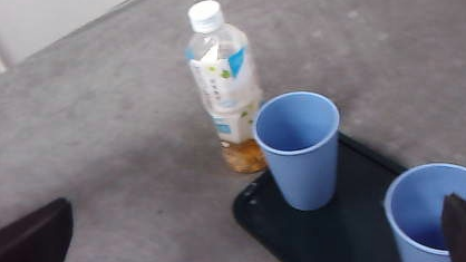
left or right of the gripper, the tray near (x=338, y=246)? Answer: Right.
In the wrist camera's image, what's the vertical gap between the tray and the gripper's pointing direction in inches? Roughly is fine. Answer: 10 inches down.
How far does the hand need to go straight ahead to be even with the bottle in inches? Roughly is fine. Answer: Approximately 14 inches.
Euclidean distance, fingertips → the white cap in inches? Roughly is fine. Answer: Approximately 14 inches.
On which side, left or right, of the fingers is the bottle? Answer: Left.
